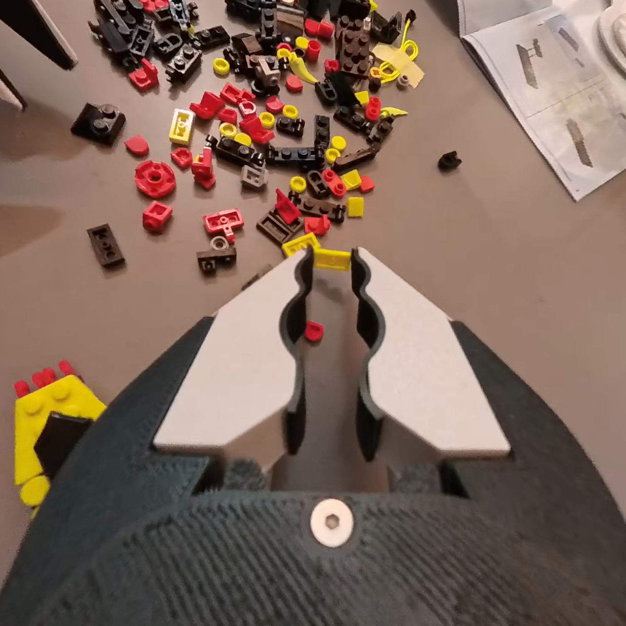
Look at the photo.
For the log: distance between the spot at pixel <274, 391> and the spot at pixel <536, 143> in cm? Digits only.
24.4
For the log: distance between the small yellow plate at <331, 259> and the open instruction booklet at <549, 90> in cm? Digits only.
21.8
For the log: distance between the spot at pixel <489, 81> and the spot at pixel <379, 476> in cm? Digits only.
25.1
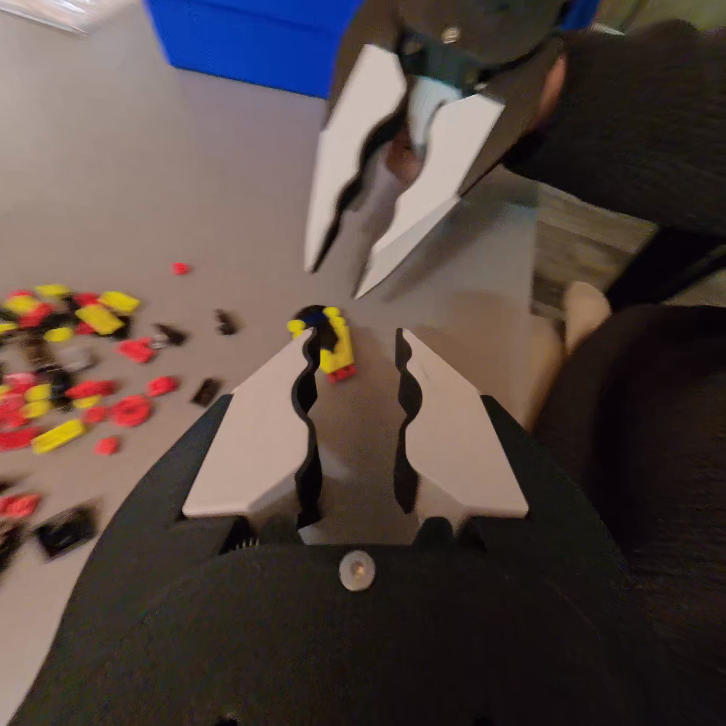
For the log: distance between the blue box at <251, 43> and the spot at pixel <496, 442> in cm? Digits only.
38.3
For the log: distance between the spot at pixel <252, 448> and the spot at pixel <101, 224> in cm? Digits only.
22.6
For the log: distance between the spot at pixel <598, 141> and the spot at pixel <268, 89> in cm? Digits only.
29.6
